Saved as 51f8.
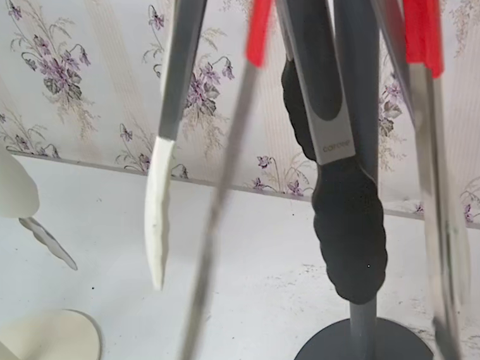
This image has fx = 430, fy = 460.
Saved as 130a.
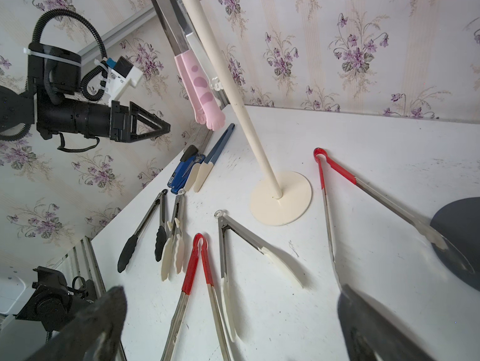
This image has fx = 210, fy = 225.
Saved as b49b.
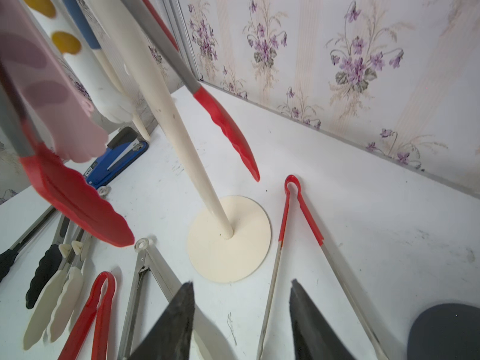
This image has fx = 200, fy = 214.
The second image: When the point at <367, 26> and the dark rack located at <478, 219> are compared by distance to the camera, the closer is the dark rack located at <478, 219>.
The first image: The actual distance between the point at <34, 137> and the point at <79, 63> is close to 18.9 cm.
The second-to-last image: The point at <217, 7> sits 65.2 cm from the camera.
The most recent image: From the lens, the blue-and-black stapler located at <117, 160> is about 45.9 cm away.
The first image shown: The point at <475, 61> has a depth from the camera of 41.9 cm.
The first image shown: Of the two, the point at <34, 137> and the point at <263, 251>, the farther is the point at <34, 137>.
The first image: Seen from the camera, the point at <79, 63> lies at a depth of 66.4 cm.
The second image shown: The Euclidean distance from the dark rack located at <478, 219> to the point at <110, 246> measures 78.9 cm.
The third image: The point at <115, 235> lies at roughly 15.1 cm from the camera.
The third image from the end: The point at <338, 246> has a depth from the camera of 19.5 cm.
